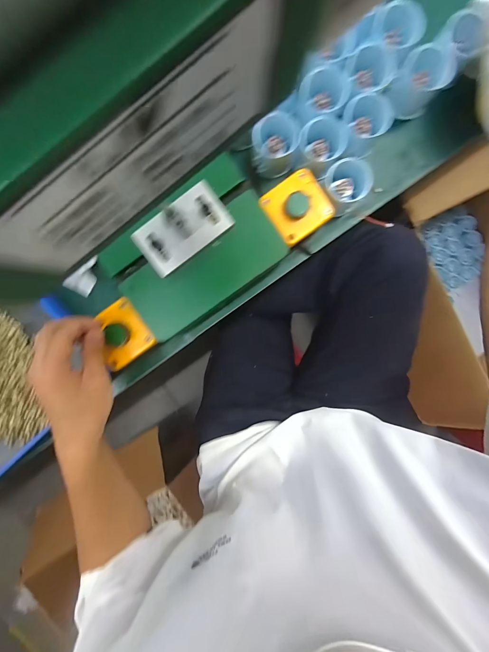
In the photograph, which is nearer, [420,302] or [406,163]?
[406,163]

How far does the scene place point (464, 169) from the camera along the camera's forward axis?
61.7cm

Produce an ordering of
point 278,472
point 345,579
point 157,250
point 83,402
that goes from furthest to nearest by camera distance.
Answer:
point 278,472
point 157,250
point 83,402
point 345,579

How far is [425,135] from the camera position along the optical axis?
392 millimetres

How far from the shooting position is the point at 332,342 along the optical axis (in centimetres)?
46.9

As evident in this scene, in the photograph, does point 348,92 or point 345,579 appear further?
point 348,92

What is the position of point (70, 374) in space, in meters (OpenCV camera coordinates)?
(-0.174, 0.048, 0.283)

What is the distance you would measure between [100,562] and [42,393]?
23.8 centimetres

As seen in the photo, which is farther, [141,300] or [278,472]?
[278,472]

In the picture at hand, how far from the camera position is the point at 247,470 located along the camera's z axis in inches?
17.47

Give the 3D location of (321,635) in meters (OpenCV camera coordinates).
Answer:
(0.049, 0.198, 0.181)

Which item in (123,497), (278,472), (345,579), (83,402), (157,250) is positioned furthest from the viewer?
(278,472)

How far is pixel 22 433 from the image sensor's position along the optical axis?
1.309 ft

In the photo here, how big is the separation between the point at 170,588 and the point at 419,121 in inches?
24.06

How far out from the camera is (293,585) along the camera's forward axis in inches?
8.52

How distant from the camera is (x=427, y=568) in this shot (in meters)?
0.195

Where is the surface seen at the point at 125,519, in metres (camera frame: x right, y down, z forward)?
(-0.151, 0.245, 0.359)

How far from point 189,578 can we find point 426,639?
184mm

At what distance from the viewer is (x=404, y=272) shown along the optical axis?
388 millimetres

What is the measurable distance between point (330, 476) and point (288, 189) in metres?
0.330

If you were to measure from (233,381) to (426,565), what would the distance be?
38.4cm

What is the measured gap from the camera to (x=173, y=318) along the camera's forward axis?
0.348 m

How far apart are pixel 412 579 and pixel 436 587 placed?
0.014 metres
